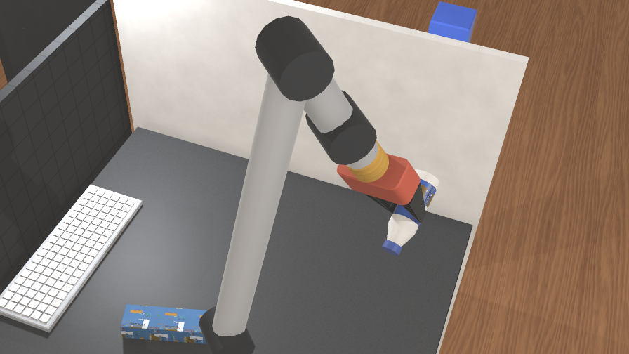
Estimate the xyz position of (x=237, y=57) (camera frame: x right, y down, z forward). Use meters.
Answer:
(-0.161, -0.251, 1.593)

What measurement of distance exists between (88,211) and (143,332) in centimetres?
34.8

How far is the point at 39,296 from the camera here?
147.4 centimetres

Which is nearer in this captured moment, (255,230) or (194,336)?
(255,230)

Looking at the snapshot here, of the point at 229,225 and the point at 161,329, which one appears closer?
the point at 161,329

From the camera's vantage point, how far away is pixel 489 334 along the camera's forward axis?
256.2cm

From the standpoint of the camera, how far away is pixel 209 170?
5.783 ft

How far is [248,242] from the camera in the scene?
1.082m

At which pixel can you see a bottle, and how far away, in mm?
(405, 220), 1222 mm

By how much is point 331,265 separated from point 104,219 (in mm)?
494

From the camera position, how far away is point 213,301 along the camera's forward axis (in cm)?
150.6

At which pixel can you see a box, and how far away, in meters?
(162, 324), 1.419 meters

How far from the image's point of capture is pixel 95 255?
1.552 metres

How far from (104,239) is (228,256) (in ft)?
1.797

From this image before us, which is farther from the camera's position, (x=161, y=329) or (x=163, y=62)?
(x=163, y=62)

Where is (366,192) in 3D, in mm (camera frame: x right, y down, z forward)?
(80, 23, 1156)

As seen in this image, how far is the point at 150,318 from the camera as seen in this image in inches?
56.17

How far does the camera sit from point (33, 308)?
1.457 meters

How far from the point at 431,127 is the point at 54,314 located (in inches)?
32.43

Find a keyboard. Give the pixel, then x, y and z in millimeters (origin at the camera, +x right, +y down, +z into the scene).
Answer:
[67, 258], at (-502, 165, 1543)
